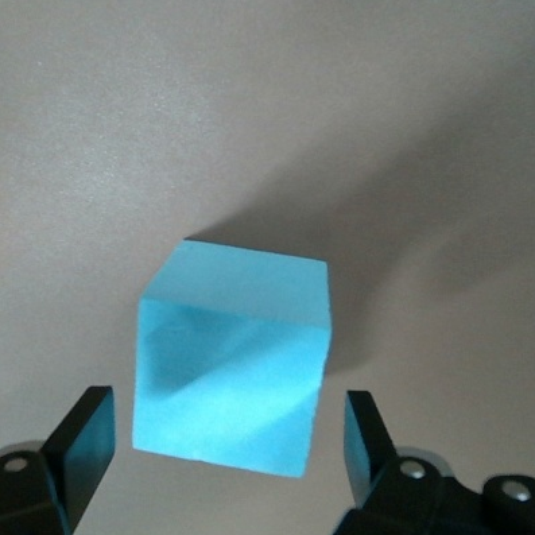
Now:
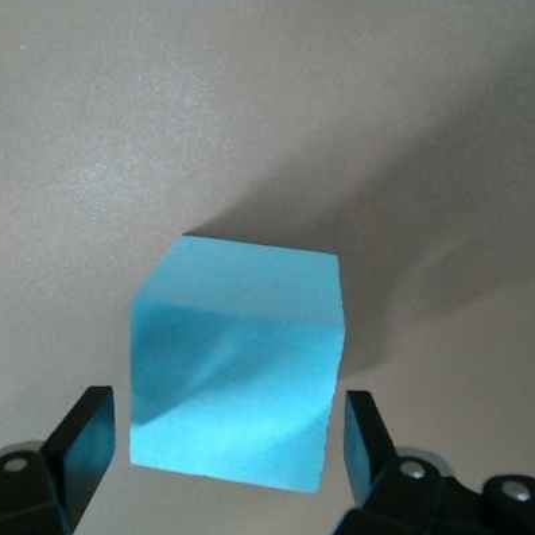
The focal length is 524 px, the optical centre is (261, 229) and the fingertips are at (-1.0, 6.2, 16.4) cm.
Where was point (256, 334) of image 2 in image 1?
[251, 332]
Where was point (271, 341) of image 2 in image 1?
[265, 339]
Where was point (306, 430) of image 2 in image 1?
[294, 420]
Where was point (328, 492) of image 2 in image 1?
[312, 478]
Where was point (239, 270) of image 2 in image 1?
[236, 274]
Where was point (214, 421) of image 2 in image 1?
[211, 411]
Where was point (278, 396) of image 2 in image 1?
[269, 389]
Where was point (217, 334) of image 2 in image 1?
[215, 332]
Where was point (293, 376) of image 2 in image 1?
[283, 371]
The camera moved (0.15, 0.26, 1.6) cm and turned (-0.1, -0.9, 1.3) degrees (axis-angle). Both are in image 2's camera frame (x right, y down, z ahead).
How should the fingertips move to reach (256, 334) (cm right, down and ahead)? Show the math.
Same point in image 1: (251, 332)
Lens distortion: small
Corrected for the turn = (251, 332) rotated by (0.1, 0.9, -1.3) degrees = (262, 331)
Shift in x = 262 - 256 = 6 px, too small to triangulate
Estimated depth: about 14.7 cm
Right of the camera = (x - centre x) * depth / focal length = (256 - 261) * 14.7 / 524 = -0.1 cm
Down from the camera = (y - centre y) * depth / focal length = (334 - 229) * 14.7 / 524 = 2.9 cm
Offset = (right, down, depth) - fingertips = (-0.1, 2.9, 14.7) - (-1.0, 6.2, 16.4) = (0.9, -3.3, -1.7) cm
If I closed now, would that point be between the fingertips? no
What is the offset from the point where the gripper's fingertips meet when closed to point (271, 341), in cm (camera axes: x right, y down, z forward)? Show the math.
Same point in image 1: (265, 339)
Lens distortion: small
Corrected for the turn = (265, 339) rotated by (0.1, 0.9, -1.3) degrees = (276, 338)
Shift in x = 276 - 271 = 5 px, too small to triangulate
Estimated depth: about 14.7 cm
Right of the camera = (x - centre x) * depth / focal length = (271 - 261) * 14.7 / 524 = 0.3 cm
Down from the camera = (y - centre y) * depth / focal length = (341 - 229) * 14.7 / 524 = 3.1 cm
Offset = (right, down, depth) - fingertips = (0.3, 3.1, 14.7) - (-1.0, 6.2, 16.4) = (1.3, -3.1, -1.7) cm
If I closed now, would that point be between the fingertips? no
